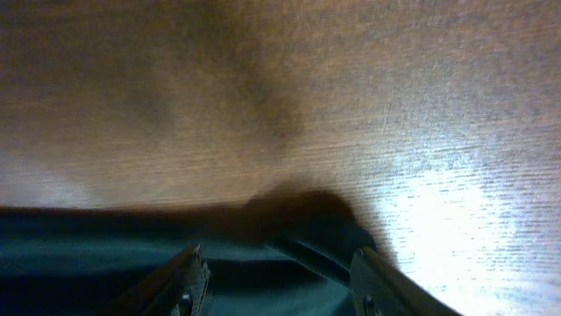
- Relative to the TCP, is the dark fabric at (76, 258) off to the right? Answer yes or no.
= No
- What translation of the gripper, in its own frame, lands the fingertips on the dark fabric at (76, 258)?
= Left: 11.8 cm, then down: 5.2 cm, then forward: 5.3 cm
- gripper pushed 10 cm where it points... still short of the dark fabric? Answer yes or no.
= No
